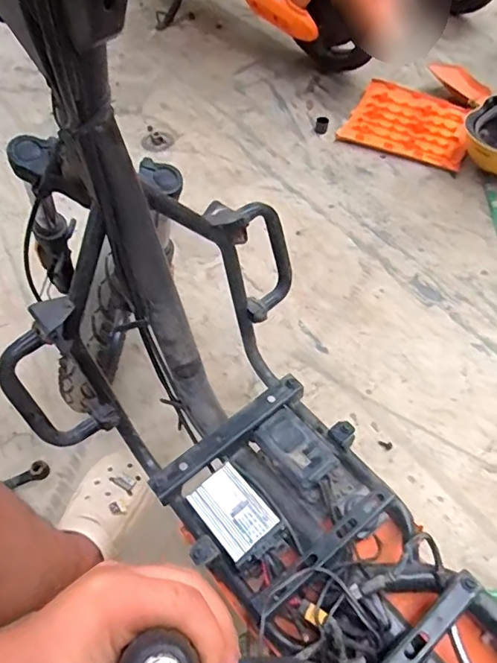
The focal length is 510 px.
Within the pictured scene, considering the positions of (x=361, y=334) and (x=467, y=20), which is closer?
(x=361, y=334)

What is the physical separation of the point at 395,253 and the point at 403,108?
0.506 metres

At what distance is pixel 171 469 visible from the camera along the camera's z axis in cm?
61.5

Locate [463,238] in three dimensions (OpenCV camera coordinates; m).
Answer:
(0.503, -0.219, 1.183)

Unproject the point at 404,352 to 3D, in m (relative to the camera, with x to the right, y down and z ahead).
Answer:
(0.313, 0.043, 1.014)

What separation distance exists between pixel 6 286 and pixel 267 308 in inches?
27.22

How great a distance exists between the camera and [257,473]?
0.639 metres

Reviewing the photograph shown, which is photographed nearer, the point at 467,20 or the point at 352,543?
the point at 352,543

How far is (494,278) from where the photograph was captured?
1.118 meters

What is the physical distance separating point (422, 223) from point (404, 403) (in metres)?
0.472

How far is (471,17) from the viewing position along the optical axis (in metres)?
1.771

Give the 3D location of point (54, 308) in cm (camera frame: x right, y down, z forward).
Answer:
(-18.7, -2.3, 48.7)

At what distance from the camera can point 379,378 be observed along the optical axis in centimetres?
99.0

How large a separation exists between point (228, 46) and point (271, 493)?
1526 mm

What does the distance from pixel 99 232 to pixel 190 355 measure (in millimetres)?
182

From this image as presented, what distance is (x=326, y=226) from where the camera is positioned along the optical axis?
47.99 inches

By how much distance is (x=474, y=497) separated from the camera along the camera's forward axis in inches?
34.05

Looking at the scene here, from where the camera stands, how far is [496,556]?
813 millimetres

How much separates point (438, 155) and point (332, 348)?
65.7 centimetres

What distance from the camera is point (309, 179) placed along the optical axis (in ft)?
4.209

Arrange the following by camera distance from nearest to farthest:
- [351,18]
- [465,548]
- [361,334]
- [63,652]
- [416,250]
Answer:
[63,652] → [465,548] → [361,334] → [416,250] → [351,18]

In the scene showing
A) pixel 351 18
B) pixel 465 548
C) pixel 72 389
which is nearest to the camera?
pixel 72 389
